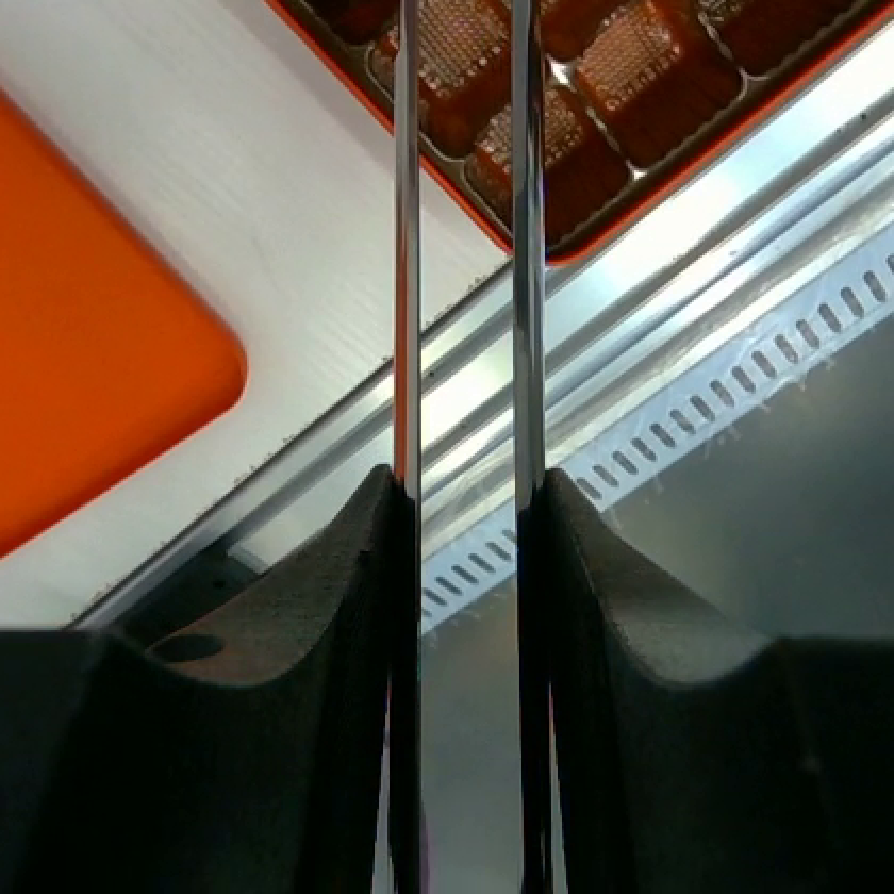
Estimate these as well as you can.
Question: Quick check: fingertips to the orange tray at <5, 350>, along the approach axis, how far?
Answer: 14.3 centimetres

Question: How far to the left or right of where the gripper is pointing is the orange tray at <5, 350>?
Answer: Left 18.8 centimetres

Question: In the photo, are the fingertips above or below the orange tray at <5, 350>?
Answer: Below

